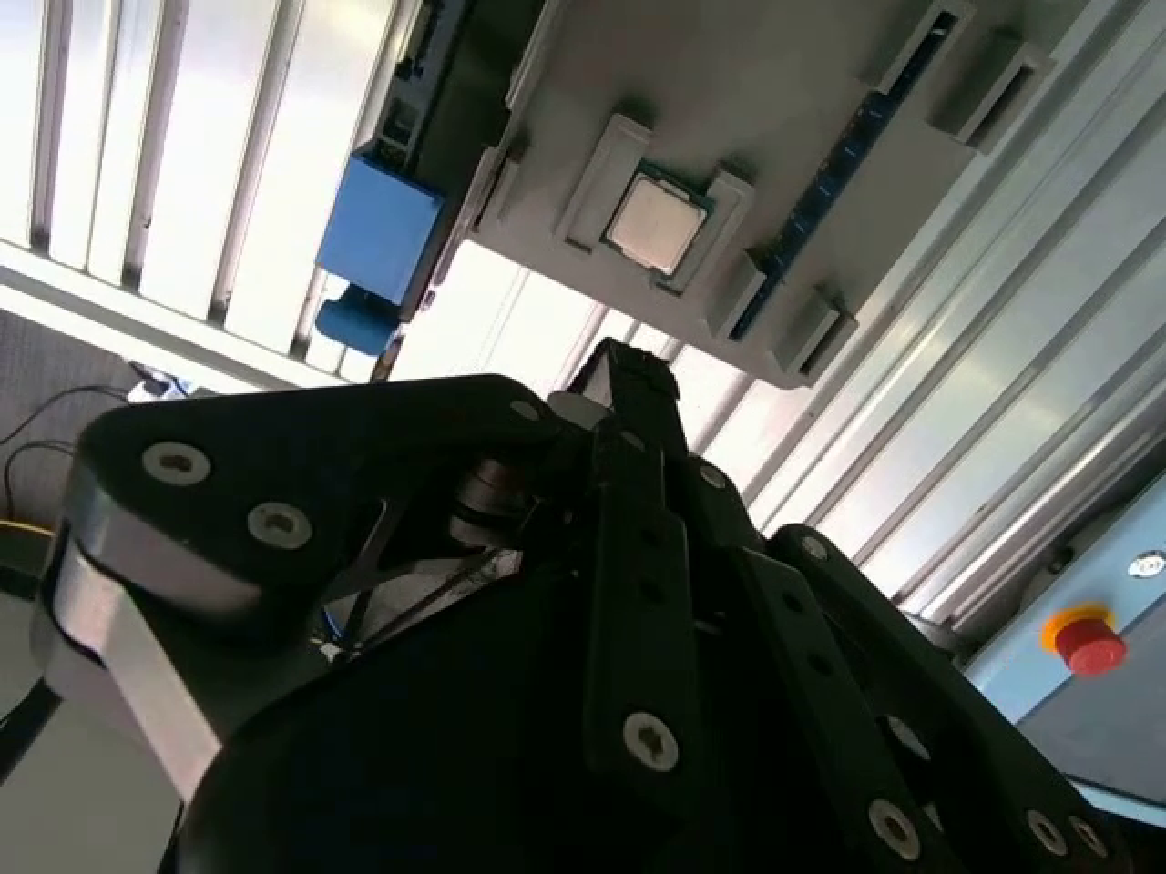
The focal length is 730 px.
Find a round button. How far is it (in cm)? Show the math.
Position in the image: (1090, 647)
Edge pixels: (1069, 625), (1109, 669)
Apparent span = √((1109 − 1069)² + (669 − 625)²) = 59 px
Physical span ≈ 2.9 cm
Distance = focal length × physical span / apparent span = 730 × 2.9 / 59 = 35.9 cm
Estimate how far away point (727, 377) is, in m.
0.35
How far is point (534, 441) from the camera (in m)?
0.11
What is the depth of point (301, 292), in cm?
33.3
